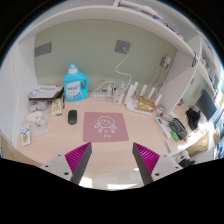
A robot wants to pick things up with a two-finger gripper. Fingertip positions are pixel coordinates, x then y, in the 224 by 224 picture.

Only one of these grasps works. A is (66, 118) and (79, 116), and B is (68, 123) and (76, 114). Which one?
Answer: A

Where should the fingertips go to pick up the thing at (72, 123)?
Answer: [[66, 117], [78, 117]]

